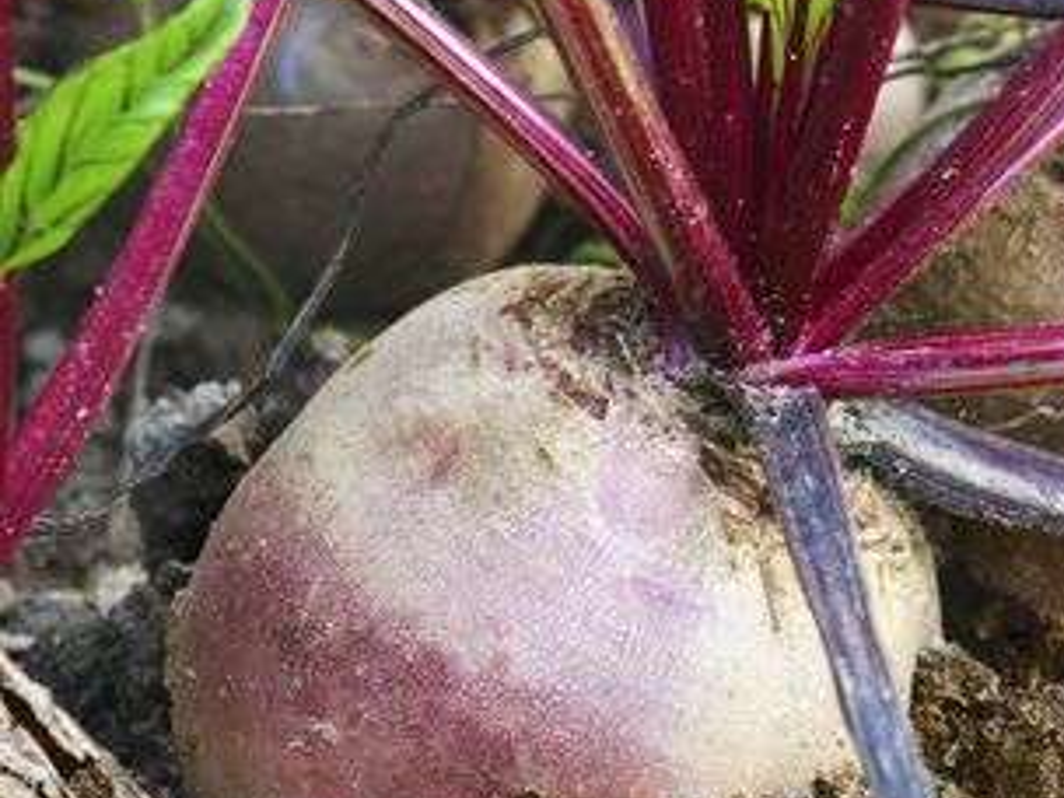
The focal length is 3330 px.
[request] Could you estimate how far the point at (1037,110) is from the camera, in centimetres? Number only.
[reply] 37.3
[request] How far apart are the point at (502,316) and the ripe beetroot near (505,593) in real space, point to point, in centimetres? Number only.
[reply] 3.6
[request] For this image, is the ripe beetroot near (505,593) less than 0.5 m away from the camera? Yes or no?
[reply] yes
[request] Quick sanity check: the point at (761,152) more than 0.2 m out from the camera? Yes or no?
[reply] yes
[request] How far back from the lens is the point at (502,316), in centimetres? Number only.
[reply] 38.5
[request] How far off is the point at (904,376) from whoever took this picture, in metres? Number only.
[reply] 0.372
